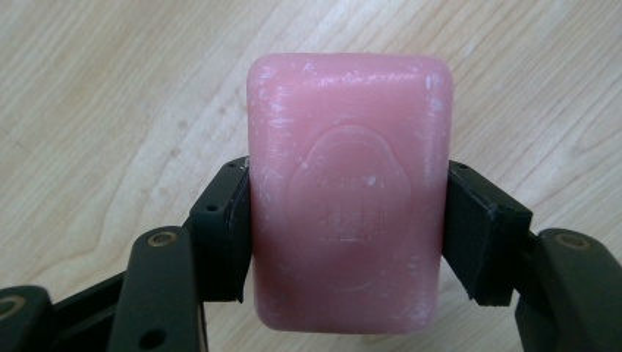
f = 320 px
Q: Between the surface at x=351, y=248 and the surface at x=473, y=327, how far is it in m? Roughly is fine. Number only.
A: 0.10
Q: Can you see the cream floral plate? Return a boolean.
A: false
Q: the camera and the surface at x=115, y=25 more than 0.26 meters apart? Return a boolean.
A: false
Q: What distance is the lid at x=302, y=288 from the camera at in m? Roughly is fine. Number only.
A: no lid in view
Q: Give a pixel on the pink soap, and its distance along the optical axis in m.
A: x=349, y=198, 0.08 meters
